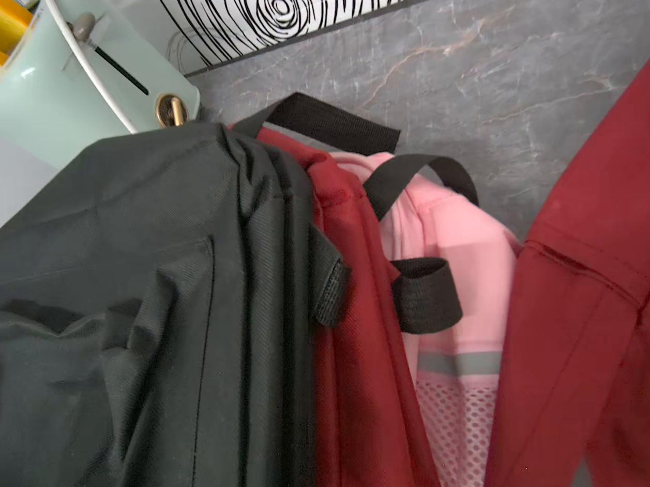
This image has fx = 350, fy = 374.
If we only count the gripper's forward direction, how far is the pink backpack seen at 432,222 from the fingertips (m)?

0.125 m

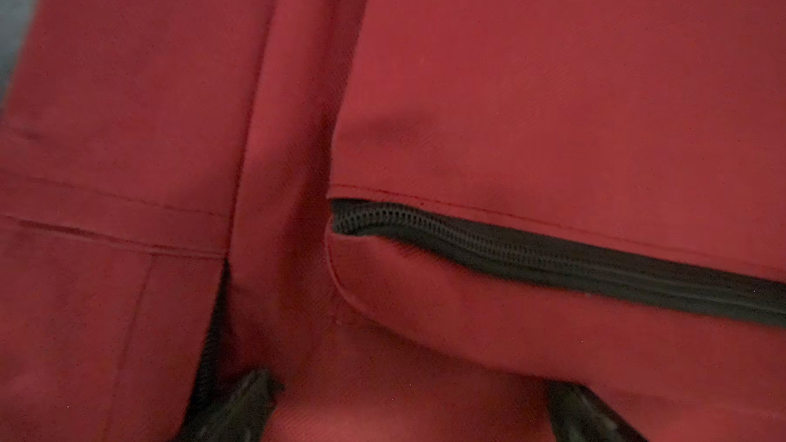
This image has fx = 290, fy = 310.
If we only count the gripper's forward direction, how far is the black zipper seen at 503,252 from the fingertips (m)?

0.007 m

